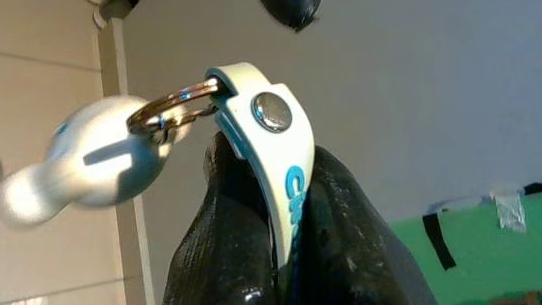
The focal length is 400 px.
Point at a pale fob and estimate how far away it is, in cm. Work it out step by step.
Pixel: (99, 165)
Endpoints: (55, 131), (108, 205)
Span in the image = √((108 − 55)² + (205 − 131)²) = 91 px
Physical span ≈ 2.1 cm
Distance from the camera = focal length × physical span ÷ span in the image = 400 × 2.1 ÷ 91 = 9.2 cm
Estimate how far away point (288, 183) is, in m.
0.067
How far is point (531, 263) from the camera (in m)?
0.381
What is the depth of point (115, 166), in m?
0.086
